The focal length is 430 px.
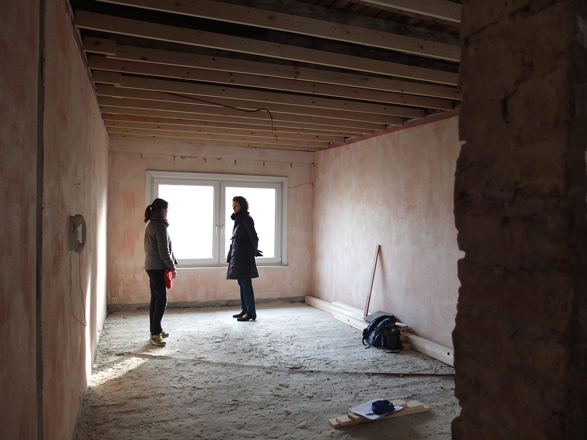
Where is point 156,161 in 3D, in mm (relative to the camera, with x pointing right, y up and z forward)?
(-1896, 818, 6016)

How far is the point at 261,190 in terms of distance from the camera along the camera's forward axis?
662 centimetres

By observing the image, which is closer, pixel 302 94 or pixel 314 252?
pixel 302 94

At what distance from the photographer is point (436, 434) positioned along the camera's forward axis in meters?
2.59

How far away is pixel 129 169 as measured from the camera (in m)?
5.89

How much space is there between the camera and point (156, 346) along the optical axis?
169 inches

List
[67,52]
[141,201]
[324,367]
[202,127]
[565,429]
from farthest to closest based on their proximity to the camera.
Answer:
1. [141,201]
2. [202,127]
3. [324,367]
4. [67,52]
5. [565,429]

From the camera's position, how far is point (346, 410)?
9.52 feet

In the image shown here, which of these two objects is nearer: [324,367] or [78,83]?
[78,83]

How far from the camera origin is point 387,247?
16.3 feet

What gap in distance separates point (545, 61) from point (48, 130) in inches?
67.2

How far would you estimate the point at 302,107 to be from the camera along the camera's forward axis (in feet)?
13.9

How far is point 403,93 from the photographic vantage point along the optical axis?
151 inches

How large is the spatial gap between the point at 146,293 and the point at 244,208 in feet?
6.37

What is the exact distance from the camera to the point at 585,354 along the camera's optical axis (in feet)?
3.50

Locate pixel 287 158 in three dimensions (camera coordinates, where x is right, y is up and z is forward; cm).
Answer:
(-9, 94, 665)

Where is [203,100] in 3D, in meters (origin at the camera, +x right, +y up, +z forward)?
(-0.83, 1.09, 3.97)

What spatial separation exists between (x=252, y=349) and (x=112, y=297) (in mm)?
2601

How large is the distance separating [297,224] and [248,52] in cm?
409

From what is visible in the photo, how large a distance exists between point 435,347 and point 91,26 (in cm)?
374

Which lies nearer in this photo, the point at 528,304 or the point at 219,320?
the point at 528,304

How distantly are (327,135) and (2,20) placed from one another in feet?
15.2

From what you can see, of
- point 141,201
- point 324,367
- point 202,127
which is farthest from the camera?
point 141,201
